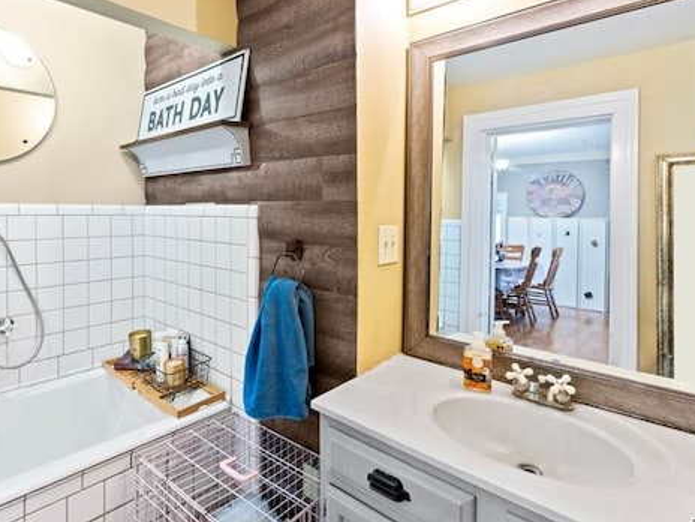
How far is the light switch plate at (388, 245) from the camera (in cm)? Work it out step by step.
Edges: (388, 224), (388, 264)
Actual size ~ 14.0 cm
Size in pixels = 264 - 224 = 40 px
Focal length ~ 400 px
Depth = focal length * actual size / size in pixels = 400 * 14.0 / 40 = 140.0 cm
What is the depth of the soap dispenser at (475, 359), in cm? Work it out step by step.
Edges: (478, 333), (478, 391)
Actual size ~ 17.5 cm
Size in pixels = 391 - 333 = 58 px
Depth = focal length * actual size / size in pixels = 400 * 17.5 / 58 = 120.7 cm
